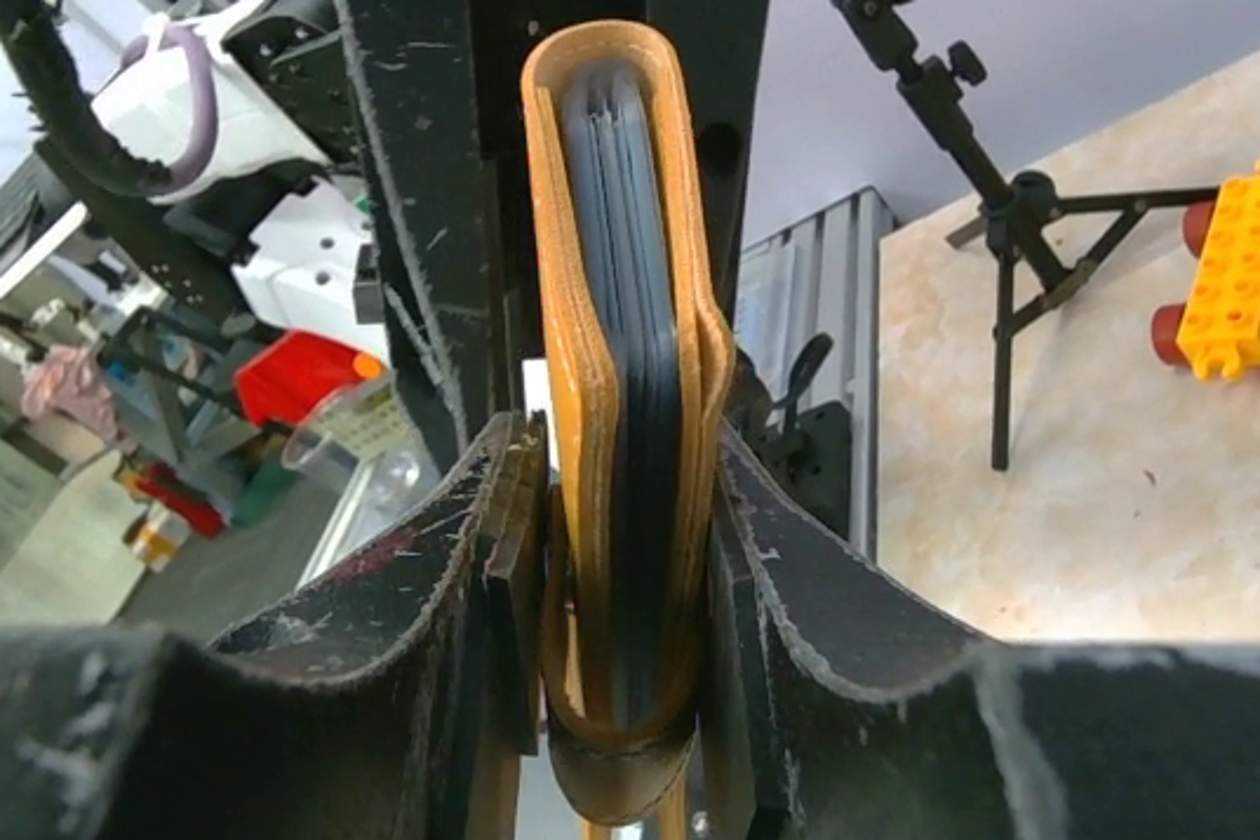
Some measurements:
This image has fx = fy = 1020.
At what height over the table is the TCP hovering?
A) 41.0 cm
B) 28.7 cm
B) 28.7 cm

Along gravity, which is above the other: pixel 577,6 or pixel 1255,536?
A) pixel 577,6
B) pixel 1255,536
A) pixel 577,6

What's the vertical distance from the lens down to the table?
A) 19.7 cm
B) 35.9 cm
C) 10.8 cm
B) 35.9 cm

